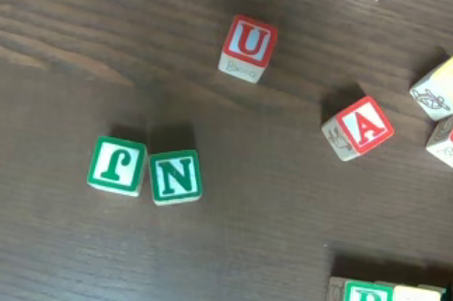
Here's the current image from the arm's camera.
Prompt: In a photo editor, should I drag the green-edged cube at (x=358, y=300) left or right to bring it horizontally closer to the green-faced cube at (x=118, y=157)?
Response: Left

Prompt: Would it be wrong to deny that the green-edged cube at (x=358, y=300) is to the right of the green-faced cube at (x=118, y=157), from the camera's perspective?
Response: Yes

Prompt: If you slide a card upward over the picture from the bottom, which of the green-edged cube at (x=358, y=300) or the green-faced cube at (x=118, y=157) disappears later?
Response: The green-faced cube

